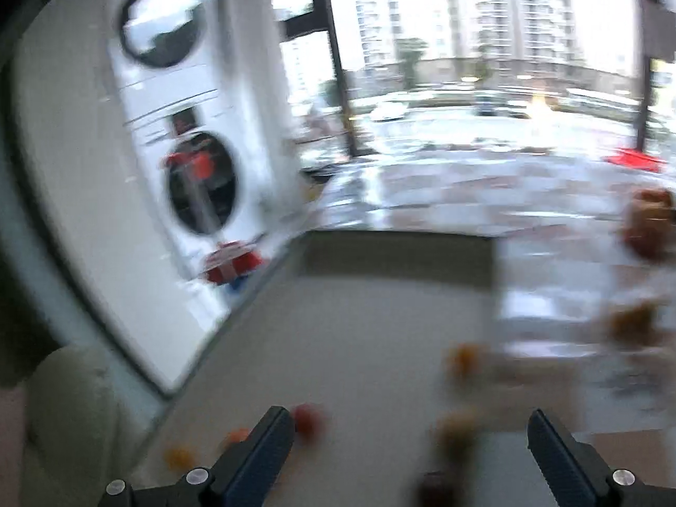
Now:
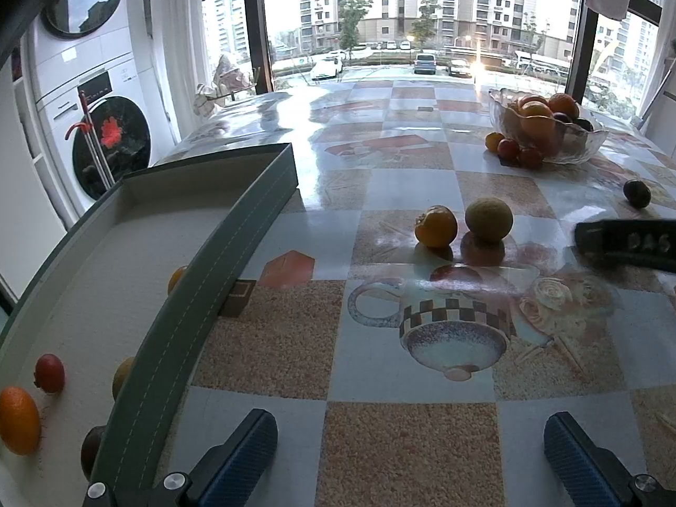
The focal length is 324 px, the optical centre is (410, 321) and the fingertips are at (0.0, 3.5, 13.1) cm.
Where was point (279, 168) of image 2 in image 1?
[497, 263]
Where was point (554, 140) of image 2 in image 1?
[667, 234]
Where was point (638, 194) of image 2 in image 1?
out of view
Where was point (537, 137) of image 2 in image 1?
[656, 233]
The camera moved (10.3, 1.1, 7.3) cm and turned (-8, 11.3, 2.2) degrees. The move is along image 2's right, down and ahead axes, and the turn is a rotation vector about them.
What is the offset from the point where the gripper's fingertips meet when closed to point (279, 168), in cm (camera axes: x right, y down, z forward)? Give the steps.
Match in image 1: (497, 263)
Lens distortion: too large to triangulate
Depth ≈ 18.2 cm
Right of the camera ≈ -8.5 cm
Down from the camera ≈ -10.0 cm
From the fingertips = (right, down, depth) - fingertips = (-8.5, -10.0, 18.2) - (0.0, 3.5, 13.1) = (-8.5, -13.5, 5.1) cm
Between the fingers? no
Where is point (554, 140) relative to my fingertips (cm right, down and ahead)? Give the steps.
Match in image 1: (667, 234)
Lens distortion: too large to triangulate
Depth ≈ 23.7 cm
Right of the camera ≈ 13.0 cm
Down from the camera ≈ -16.4 cm
From the fingertips = (right, down, depth) - fingertips = (13.0, -16.4, 23.7) - (0.0, 3.5, 13.1) = (13.0, -19.9, 10.6) cm
Between the fingers? no
